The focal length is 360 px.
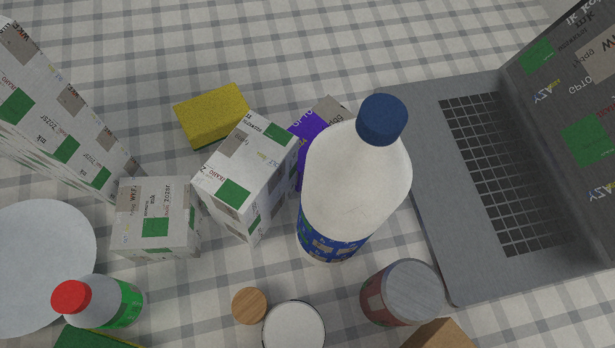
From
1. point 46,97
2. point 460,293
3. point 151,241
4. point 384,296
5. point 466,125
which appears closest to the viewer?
point 46,97

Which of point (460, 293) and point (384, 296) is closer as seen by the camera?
point (384, 296)

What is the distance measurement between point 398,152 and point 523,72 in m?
0.478

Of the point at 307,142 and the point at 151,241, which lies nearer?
the point at 151,241

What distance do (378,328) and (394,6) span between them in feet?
1.884

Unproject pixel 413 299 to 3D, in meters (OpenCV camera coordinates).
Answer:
(0.106, 0.126, 0.360)

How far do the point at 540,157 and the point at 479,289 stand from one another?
24.2cm

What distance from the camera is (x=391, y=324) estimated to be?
1.314 feet

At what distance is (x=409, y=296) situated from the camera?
36.1 centimetres

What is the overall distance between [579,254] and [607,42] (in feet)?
0.962

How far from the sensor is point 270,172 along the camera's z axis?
0.368 m

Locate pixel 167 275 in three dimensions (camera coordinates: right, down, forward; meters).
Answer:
(-0.183, 0.133, 0.471)

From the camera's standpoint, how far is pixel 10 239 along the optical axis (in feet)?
1.548

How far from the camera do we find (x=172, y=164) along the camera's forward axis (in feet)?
1.751

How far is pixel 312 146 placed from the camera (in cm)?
29.0

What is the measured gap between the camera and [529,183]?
0.545 metres

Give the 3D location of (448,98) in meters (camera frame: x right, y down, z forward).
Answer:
(0.235, -0.126, 0.600)

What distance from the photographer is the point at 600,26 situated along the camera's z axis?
0.497 metres

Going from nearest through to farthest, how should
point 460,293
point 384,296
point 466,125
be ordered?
1. point 384,296
2. point 460,293
3. point 466,125

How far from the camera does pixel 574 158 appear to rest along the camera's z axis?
0.531m

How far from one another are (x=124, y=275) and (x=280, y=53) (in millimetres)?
425

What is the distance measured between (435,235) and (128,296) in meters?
0.395
